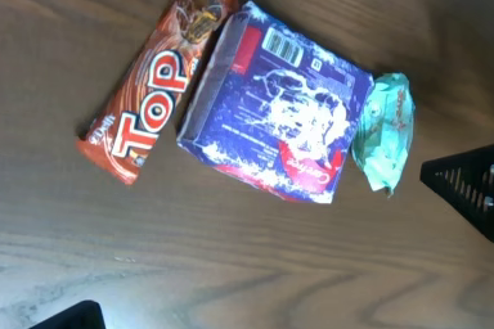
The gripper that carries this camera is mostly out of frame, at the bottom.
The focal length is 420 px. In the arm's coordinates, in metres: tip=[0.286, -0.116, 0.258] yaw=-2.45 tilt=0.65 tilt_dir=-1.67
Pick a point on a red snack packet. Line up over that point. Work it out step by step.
Red snack packet: at (117, 140)
Where the gripper would land: (139, 214)
Gap right in the picture ≈ -0.018 m
Gap up in the picture ≈ 0.057 m
Picture right, in the arm's axes = (cos(yaw), sin(yaw)) = (cos(-2.45), sin(-2.45)) = (-0.770, -0.638)
Picture up, in the arm's axes = (-sin(yaw), cos(yaw)) = (0.638, -0.770)
Move = gap right * picture right + gap up * picture up = -0.018 * (-0.770, -0.638) + 0.057 * (0.638, -0.770) = (0.050, -0.032) m
Goal = tip + move = (0.286, -0.116) + (0.050, -0.032) = (0.336, -0.148) m
Distance to move = sqrt(0.050^2 + (-0.032)^2) = 0.059 m
Already lined up (within 0.02 m)? 0.059 >= 0.02, so no
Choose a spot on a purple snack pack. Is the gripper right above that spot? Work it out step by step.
Purple snack pack: at (272, 118)
Where the gripper would land: (139, 214)
Gap right in the picture ≈ 0.085 m
Gap up in the picture ≈ 0.075 m
Picture right, in the arm's axes = (cos(yaw), sin(yaw)) = (cos(-2.45), sin(-2.45)) = (-0.770, -0.638)
Picture up, in the arm's axes = (-sin(yaw), cos(yaw)) = (0.638, -0.770)
Move = gap right * picture right + gap up * picture up = 0.085 * (-0.770, -0.638) + 0.075 * (0.638, -0.770) = (-0.018, -0.112) m
Goal = tip + move = (0.286, -0.116) + (-0.018, -0.112) = (0.268, -0.228) m
Distance to move = sqrt((-0.018)^2 + (-0.112)^2) = 0.113 m
Lined up (within 0.02 m)? 0.113 >= 0.02, so no
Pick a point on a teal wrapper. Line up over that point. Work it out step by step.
Teal wrapper: at (381, 144)
Where the gripper would land: (139, 214)
Gap right in the picture ≈ 0.200 m
Gap up in the picture ≈ 0.060 m
Picture right, in the arm's axes = (cos(yaw), sin(yaw)) = (cos(-2.45), sin(-2.45)) = (-0.770, -0.638)
Picture up, in the arm's axes = (-sin(yaw), cos(yaw)) = (0.638, -0.770)
Move = gap right * picture right + gap up * picture up = 0.200 * (-0.770, -0.638) + 0.060 * (0.638, -0.770) = (-0.116, -0.174) m
Goal = tip + move = (0.286, -0.116) + (-0.116, -0.174) = (0.170, -0.290) m
Distance to move = sqrt((-0.116)^2 + (-0.174)^2) = 0.209 m
Already lined up (within 0.02 m)? 0.209 >= 0.02, so no
